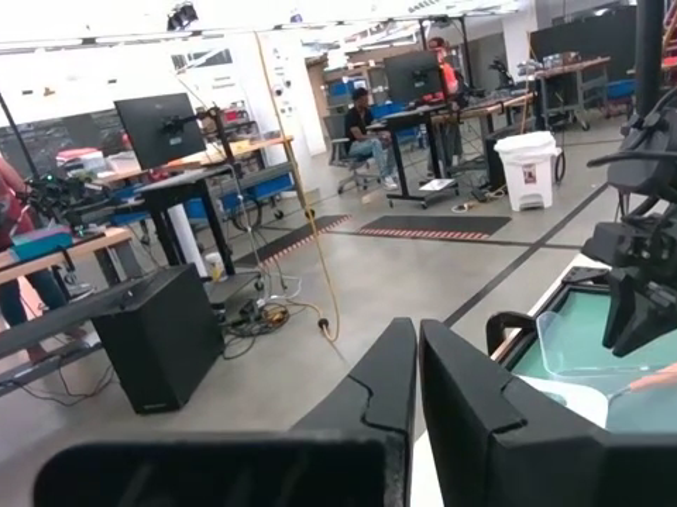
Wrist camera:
From the lens, the spot at pixel (263, 255) is about 424 cm away.
Measured from the camera, the spot at pixel (203, 224) is 394 cm away.
In terms of distance to the camera, between the spot at pixel (570, 172) and the spot at pixel (514, 202) the larger belongs to the spot at pixel (570, 172).
For the spot at pixel (99, 140) versus the spot at pixel (116, 396), closer to the camera is the spot at pixel (116, 396).
From the viewpoint of this photo, the spot at pixel (103, 110) is 469 cm away.
